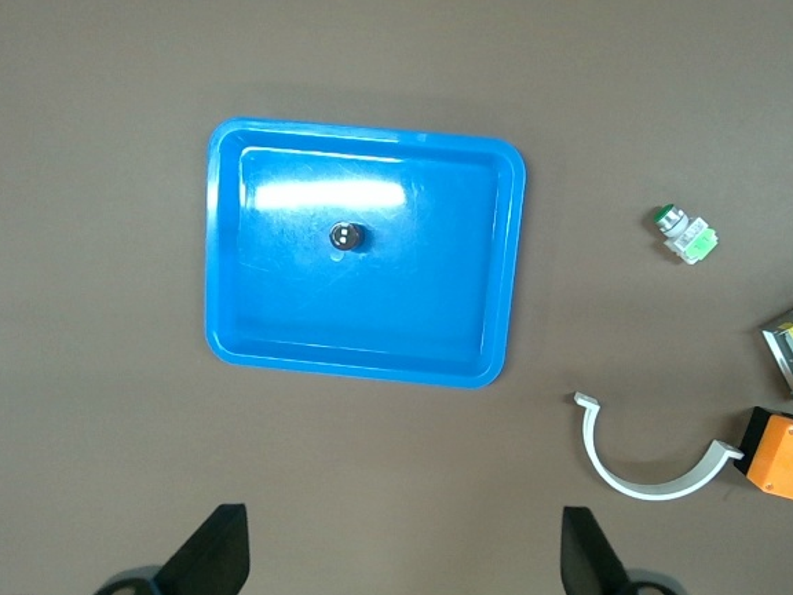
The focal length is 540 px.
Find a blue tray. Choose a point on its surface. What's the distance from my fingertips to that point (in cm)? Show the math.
Where the fingertips would meet: at (404, 536), depth ≈ 16.4 cm
Blue tray: at (410, 305), depth ≈ 60.3 cm
Forward = object depth - fingertip depth = 60.3 - 16.4 = 43.9 cm
Right of the fingertips ≈ -2.0 cm
Down from the fingertips ≈ -9.6 cm
Straight-line distance = sqrt(forward^2 + right^2 + down^2) = sqrt(43.9^2 + (-2.0)^2 + (-9.6)^2) = 45.0 cm
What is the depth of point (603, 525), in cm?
64.2
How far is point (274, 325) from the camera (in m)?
0.614
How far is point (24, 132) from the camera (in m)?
0.587
